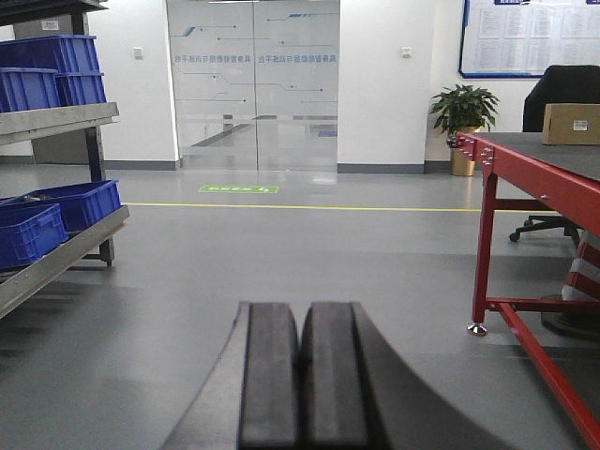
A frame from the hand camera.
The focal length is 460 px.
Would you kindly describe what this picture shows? The picture shows a spacious indoor room with a grey floor, a rack of blue bins on the left, a red-framed table holding a cardboard box on the right, glass panels at the back, and dark gripper fingers in the foreground.
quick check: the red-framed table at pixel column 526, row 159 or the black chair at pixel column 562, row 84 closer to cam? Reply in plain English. Depth-wise, of the red-framed table at pixel column 526, row 159 and the black chair at pixel column 562, row 84, the nearer is the red-framed table.
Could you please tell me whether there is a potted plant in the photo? Yes, there is.
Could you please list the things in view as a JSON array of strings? ["blue bins", "metal rack", "red-framed table", "cardboard box", "black chair", "potted plant", "glass panels", "wall board with papers", "yellow floor line", "green floor marking", "grey floor", "dark gripper fingers"]
